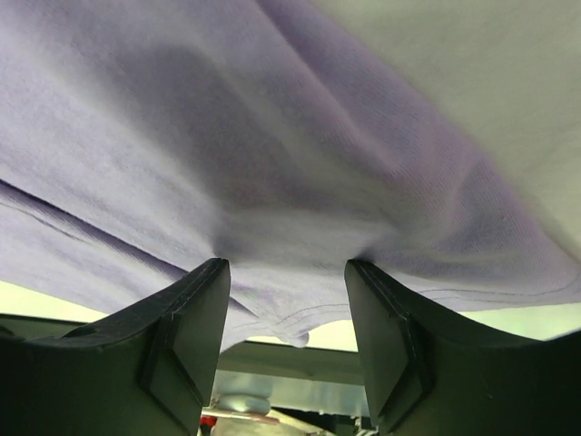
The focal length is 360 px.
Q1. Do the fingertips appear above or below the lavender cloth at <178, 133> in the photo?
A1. Below.

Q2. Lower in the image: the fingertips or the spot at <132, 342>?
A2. The spot at <132, 342>.

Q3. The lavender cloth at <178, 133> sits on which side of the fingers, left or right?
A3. Left.

